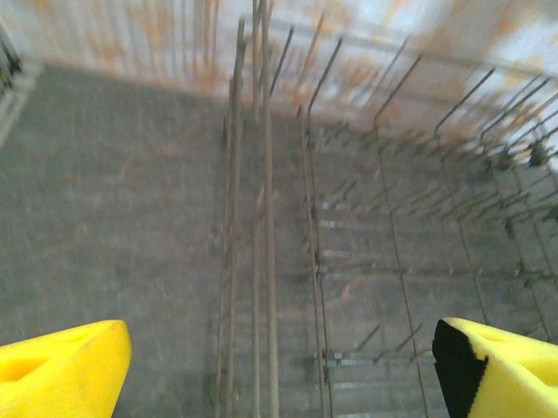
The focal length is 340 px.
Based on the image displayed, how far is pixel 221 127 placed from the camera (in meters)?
0.509

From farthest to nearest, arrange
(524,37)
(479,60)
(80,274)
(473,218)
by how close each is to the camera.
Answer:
(473,218), (479,60), (524,37), (80,274)

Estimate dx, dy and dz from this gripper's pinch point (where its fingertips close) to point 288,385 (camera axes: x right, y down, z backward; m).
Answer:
(0.014, 0.158, -0.280)

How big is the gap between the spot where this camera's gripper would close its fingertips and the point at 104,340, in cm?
4.4

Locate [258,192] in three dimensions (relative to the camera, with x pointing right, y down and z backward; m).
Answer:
(-0.022, -0.023, -0.473)

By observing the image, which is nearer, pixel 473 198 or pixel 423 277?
pixel 423 277

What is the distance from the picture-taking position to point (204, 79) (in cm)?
51.4

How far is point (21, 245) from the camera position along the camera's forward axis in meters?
0.375

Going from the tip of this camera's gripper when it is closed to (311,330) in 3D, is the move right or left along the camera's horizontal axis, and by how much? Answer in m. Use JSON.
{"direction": "right", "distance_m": 0.043}

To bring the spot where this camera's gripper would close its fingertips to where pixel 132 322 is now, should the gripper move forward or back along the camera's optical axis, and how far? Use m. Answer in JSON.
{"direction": "forward", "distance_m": 0.273}

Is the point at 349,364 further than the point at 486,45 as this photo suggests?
No

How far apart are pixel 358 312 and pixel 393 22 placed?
365mm

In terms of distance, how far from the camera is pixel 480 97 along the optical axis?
1.697ft

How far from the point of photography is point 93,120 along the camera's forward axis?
46.5cm

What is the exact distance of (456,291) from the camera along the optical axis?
18.80 inches

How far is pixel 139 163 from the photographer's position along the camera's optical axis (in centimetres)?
45.2

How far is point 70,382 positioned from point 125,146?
0.435 m

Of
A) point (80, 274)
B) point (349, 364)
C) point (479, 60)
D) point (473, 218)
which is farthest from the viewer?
point (473, 218)

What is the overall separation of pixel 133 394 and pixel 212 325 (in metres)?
0.100

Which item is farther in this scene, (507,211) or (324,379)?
(507,211)

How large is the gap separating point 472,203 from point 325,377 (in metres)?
0.375

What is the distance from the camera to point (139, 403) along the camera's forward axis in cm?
33.6

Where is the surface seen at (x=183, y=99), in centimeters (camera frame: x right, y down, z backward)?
(-13.8, -16.6, -51.6)

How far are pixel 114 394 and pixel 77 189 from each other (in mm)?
391

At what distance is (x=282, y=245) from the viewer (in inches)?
17.60

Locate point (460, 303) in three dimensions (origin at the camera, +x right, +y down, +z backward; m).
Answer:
(0.257, 0.130, -0.470)

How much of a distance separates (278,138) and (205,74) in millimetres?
143
